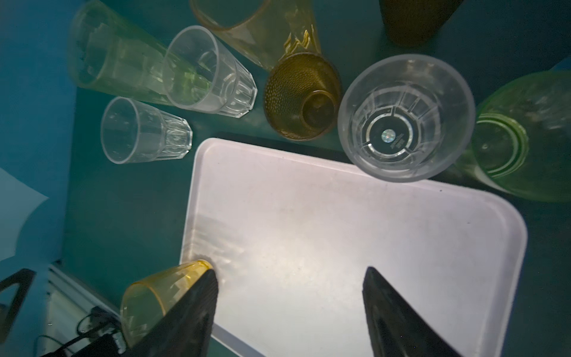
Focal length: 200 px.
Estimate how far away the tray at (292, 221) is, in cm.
23.7
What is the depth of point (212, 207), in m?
0.313
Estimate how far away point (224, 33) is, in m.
0.143
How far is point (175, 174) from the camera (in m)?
0.348
